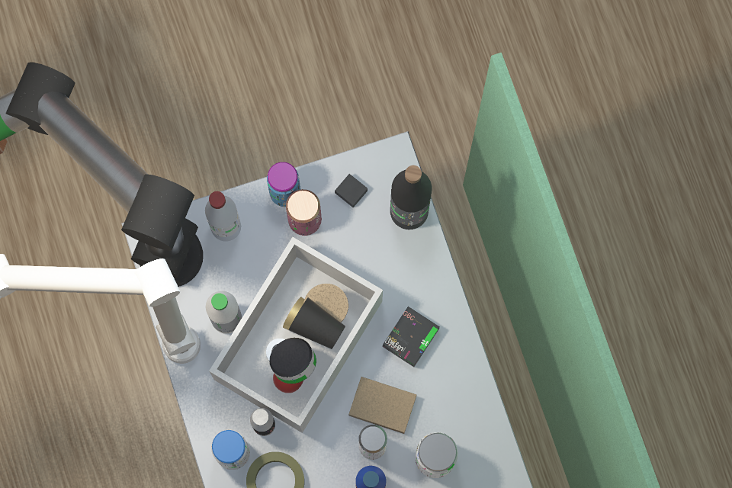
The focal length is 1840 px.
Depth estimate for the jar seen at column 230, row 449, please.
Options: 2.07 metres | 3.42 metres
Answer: 3.42 metres
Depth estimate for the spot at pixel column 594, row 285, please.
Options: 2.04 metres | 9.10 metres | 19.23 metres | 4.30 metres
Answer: 4.30 metres
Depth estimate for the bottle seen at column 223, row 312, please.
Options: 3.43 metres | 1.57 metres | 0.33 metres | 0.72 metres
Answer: 3.43 metres
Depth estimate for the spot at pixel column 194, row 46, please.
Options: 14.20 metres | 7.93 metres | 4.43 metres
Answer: 4.43 metres
